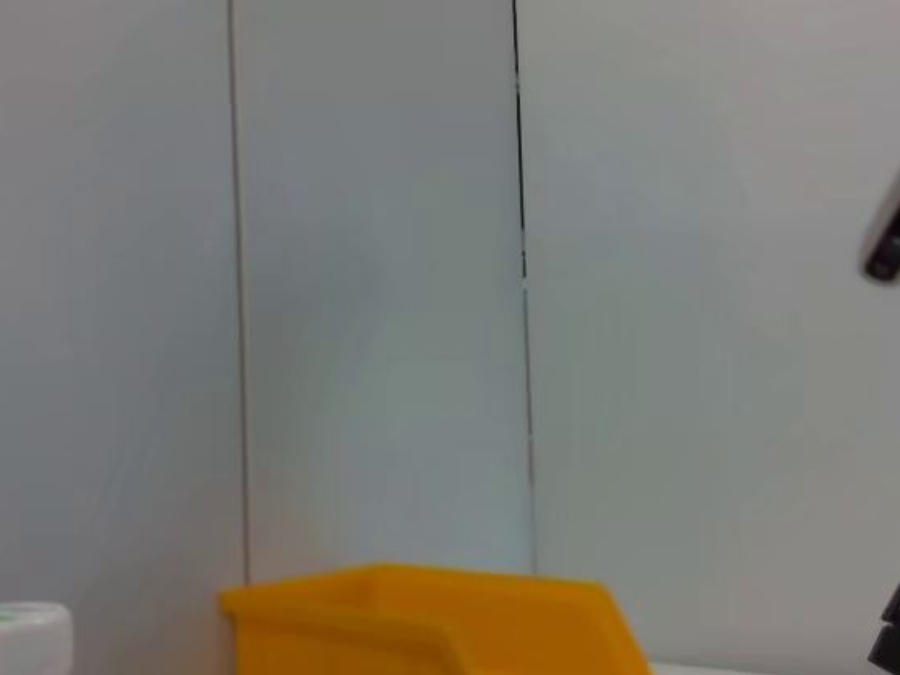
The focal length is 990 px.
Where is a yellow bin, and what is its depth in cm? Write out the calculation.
Position in the image: (543, 648)
Endpoints: (238, 674), (649, 674)
Size in pixels = 649 - 238 = 411 px
Actual size: about 23.4 cm
Distance from the camera = focal length * actual size / size in pixels = 990 * 23.4 / 411 = 56.4 cm
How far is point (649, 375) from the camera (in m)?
0.900
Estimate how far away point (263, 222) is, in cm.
64.7
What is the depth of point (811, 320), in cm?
82.9
